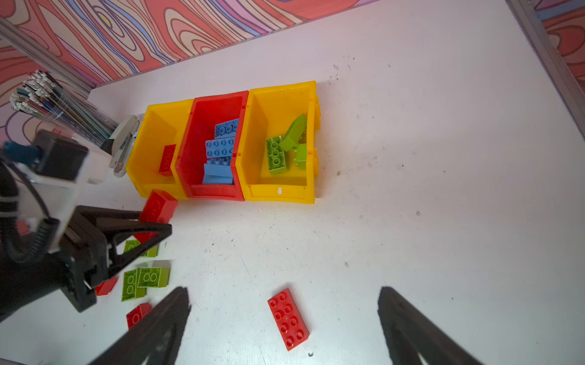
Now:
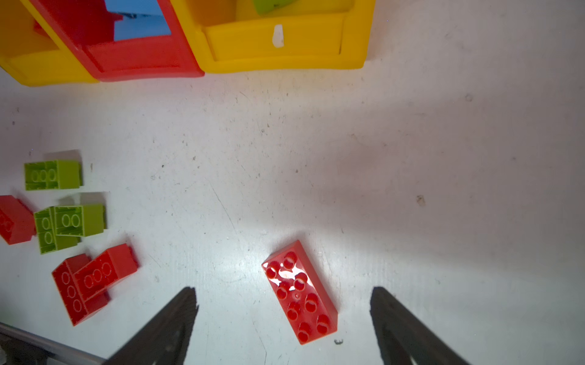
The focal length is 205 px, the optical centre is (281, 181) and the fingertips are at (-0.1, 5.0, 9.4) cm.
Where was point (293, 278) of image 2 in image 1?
[284, 307]
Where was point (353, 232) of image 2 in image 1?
[316, 282]
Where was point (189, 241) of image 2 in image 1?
[223, 291]
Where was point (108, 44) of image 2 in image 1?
[200, 185]
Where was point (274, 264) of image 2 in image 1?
[274, 299]
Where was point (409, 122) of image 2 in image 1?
[338, 226]
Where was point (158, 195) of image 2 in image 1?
[207, 262]
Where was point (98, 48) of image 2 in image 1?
[194, 186]
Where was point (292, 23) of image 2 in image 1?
[285, 187]
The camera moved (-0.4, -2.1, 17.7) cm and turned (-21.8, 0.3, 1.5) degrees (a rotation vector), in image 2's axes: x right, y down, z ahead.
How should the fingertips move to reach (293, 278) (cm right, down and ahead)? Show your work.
Match in image 1: (284, 307)
Lens distortion: small, but non-square pixels can throw off triangulation
Depth ≈ 15.8 cm
Right of the camera ≈ 0.9 cm
Down from the camera ≈ 7.0 cm
From the fingertips = (right, down, depth) - fingertips = (0.9, 7.0, 15.8) - (-0.1, 5.0, 9.4) = (1.0, 2.0, 6.4) cm
Is that point where the fingertips would close? no
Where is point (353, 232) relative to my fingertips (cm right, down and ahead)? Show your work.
Match in image 1: (316, 282)
Lens distortion: small
Without the rotation = (316, 282) rotated by (21.8, -0.3, -1.5) degrees = (313, 196)
Disparity in x = 313 - 353 = -40 px
Pixels from centre = 313 - 281 = 32 px
Depth = (focal length · move right - pixels from centre · move ahead) / disparity = (205 · (-0.4) - 32 · 17.7) / (-40) = (-82 - 566.4) / (-40) = -648.4 / (-40) = 16.2 cm
Right of the camera ≈ 5.6 cm
Down from the camera ≈ 3.8 cm
From the fingertips = (right, down, depth) - fingertips = (5.6, 3.8, 16.2) - (-0.1, 5.0, 9.4) = (5.7, -1.2, 6.8) cm
Is that point where the fingertips would close? no
